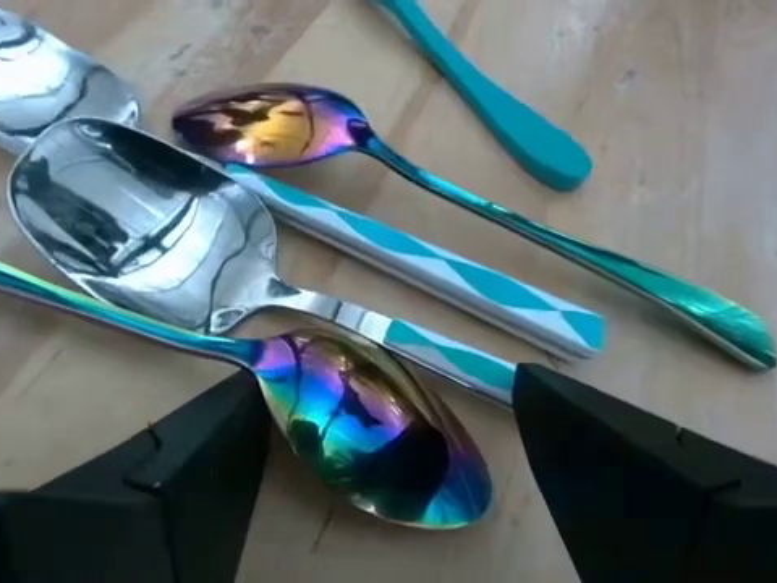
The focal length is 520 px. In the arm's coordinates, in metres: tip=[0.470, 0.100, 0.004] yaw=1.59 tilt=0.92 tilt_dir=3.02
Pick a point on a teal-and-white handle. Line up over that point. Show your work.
Teal-and-white handle: pixel (468, 292)
Where the gripper would land: (391, 382)
Gap right in the image ≈ 0.015 m
Gap up in the image ≈ 0.018 m
Image right, in the arm's axes = (cos(yaw), sin(yaw)) = (cos(1.59), sin(1.59)) = (-0.019, 1.000)
Image up, in the arm's axes = (-sin(yaw), cos(yaw)) = (-1.000, -0.019)
Move = gap right * image right + gap up * image up = 0.015 * (-0.019, 1.000) + 0.018 * (-1.000, -0.019) = (-0.018, 0.015) m
Target = tip + move = (0.470, 0.100) + (-0.018, 0.015) = (0.452, 0.115) m
Length of the move = sqrt((-0.018)^2 + 0.015^2) = 0.023 m
Lined up already (within 0.02 m)? 0.023 >= 0.02, so no
